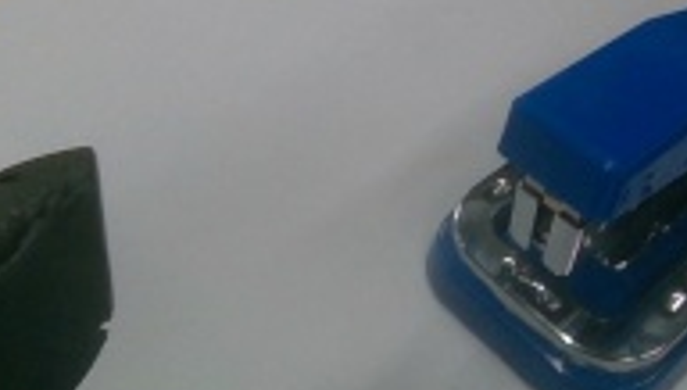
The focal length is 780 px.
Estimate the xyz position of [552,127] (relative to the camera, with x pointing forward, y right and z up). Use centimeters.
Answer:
(12.9, 3.5, 1.1)

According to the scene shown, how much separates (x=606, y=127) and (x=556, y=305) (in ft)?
0.135

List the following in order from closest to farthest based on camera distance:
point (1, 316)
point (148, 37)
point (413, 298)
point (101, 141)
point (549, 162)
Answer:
point (1, 316) < point (549, 162) < point (413, 298) < point (101, 141) < point (148, 37)

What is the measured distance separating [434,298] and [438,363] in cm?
1.6

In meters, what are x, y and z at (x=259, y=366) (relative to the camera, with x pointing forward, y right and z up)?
(0.167, -0.017, -0.036)

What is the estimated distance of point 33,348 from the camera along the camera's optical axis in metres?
0.076

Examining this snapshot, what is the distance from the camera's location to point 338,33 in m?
0.237

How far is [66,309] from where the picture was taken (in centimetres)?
8.1

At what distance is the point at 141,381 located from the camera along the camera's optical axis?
0.166m

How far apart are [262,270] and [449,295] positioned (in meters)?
0.043

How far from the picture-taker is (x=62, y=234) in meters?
0.080

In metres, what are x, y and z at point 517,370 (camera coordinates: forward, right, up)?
(0.162, 0.036, -0.036)

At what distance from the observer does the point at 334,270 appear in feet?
0.596

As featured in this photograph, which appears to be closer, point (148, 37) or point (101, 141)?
point (101, 141)

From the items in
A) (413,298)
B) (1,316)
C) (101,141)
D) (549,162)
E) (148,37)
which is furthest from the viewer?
(148,37)

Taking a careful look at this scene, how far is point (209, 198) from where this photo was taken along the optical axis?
19.7 cm

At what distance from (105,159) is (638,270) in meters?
0.135

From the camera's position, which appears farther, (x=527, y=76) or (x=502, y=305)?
(x=527, y=76)

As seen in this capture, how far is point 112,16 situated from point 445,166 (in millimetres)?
121

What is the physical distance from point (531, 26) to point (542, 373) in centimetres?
12.0

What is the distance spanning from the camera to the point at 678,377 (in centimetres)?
15.8

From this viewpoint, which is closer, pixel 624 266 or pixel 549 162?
pixel 549 162

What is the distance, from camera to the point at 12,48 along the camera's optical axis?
238 millimetres
